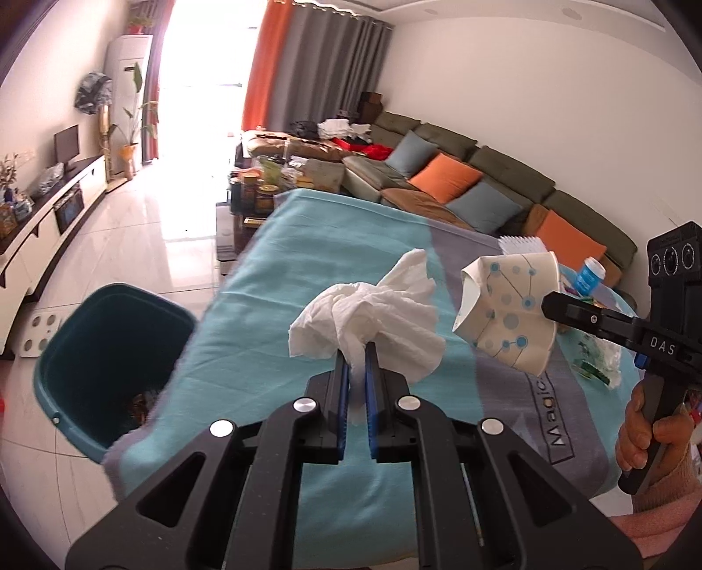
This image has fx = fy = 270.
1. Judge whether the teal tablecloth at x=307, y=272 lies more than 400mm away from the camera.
no
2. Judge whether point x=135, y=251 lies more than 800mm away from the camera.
yes
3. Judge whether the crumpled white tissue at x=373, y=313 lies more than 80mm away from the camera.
yes
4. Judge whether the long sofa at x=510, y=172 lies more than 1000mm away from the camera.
yes
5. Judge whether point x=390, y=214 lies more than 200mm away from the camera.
yes
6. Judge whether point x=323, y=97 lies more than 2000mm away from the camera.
yes
